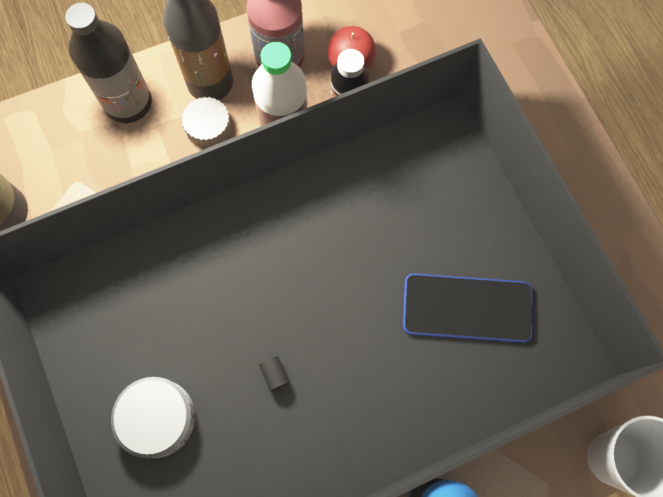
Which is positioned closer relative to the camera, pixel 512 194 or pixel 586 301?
pixel 586 301

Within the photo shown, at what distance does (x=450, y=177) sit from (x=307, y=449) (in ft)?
1.200

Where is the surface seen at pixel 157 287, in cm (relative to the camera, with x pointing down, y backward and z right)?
(4.6, -83.7, -20.4)

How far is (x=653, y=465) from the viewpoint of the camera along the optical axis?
0.753 metres

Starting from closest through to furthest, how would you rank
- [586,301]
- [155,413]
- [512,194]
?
[155,413], [586,301], [512,194]

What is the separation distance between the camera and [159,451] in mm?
750

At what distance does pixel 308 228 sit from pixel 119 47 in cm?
29.3

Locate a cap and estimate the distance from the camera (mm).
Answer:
(206, 122), 872 mm

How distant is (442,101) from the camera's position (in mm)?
908

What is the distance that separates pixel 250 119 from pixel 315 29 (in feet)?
0.507

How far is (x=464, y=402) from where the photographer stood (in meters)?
0.802

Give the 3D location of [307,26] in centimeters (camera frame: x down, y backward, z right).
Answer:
(-29.3, -94.2, -3.1)

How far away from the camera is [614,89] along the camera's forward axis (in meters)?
1.847

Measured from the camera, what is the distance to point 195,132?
2.848 feet

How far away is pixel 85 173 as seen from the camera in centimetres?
88.1

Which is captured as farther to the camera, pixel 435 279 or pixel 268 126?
pixel 435 279

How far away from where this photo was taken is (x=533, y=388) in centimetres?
80.7

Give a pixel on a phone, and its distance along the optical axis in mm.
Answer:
(468, 308), 824 mm

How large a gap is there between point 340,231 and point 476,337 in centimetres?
20.3
